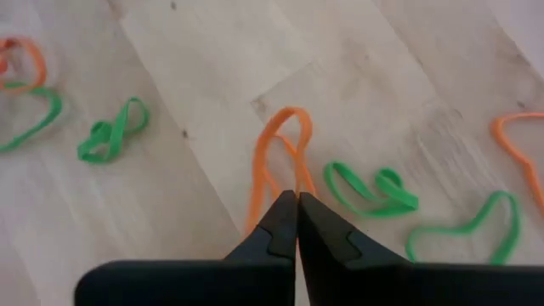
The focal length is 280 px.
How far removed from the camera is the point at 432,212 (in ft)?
0.495

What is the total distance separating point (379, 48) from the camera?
160mm

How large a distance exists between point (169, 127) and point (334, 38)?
11.5 centimetres

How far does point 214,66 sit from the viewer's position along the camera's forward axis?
0.173m

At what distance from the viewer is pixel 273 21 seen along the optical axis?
0.170 metres

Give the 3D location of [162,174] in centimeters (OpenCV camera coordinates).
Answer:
(-7.0, 1.3, 17.4)

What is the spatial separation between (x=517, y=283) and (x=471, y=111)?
14.5cm

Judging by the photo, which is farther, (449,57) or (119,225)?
(119,225)

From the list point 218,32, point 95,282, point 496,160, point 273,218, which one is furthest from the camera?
point 218,32

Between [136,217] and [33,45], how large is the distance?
5.63 inches

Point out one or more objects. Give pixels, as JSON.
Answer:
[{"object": "orange band", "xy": [279, 161]}]

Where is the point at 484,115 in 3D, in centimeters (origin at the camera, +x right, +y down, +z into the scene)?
(11.7, -2.1, 15.0)

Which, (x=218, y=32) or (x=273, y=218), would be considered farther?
(x=218, y=32)

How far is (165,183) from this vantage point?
173mm

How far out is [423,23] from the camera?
0.157 meters

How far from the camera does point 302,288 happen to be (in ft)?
0.520

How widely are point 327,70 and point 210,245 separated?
12.6 cm

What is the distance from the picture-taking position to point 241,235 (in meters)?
0.165
